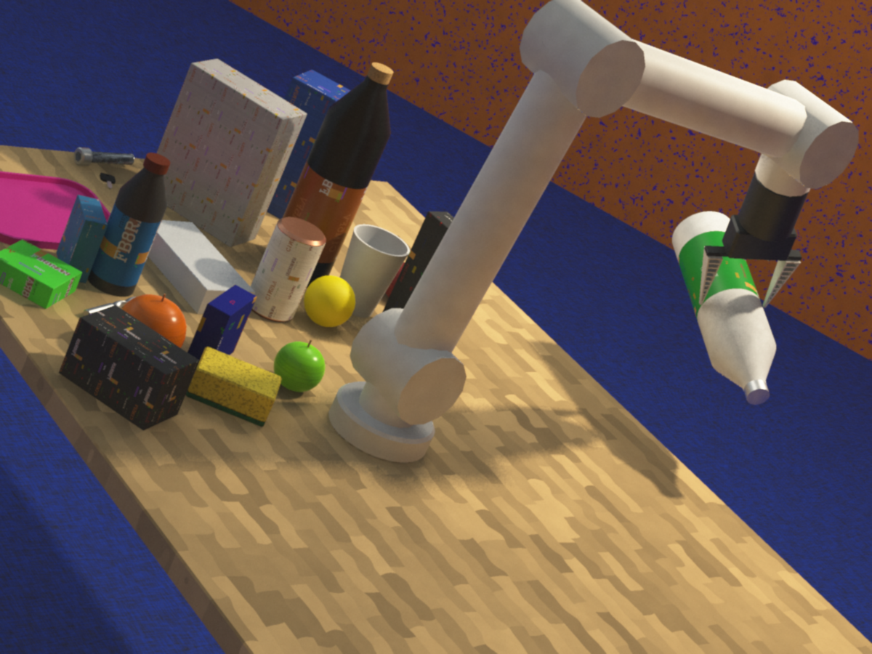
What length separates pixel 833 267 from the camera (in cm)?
551.0

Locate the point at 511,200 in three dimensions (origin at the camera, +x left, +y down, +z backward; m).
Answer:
(-0.084, -0.141, -2.205)

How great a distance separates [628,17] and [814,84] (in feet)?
1.822

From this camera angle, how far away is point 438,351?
2.273 m

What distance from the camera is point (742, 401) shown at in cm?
489.9

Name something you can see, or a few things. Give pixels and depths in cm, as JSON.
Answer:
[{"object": "can", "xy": [286, 268], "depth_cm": 246.8}]

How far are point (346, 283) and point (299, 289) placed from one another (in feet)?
0.243

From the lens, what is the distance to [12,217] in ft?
8.053

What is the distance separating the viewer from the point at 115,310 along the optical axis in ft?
7.199

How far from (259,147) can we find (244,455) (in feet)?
1.821

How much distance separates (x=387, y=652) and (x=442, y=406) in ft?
1.379

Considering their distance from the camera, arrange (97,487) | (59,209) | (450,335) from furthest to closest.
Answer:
(97,487) → (59,209) → (450,335)

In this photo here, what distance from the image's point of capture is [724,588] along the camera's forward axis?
2.376m

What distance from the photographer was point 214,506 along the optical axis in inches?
81.52

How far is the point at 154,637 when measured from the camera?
3090mm

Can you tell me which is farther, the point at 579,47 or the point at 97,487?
the point at 97,487

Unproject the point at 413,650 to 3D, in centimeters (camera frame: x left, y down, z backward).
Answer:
(2.3, 32.7, -199.0)

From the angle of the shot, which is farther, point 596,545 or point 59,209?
point 59,209
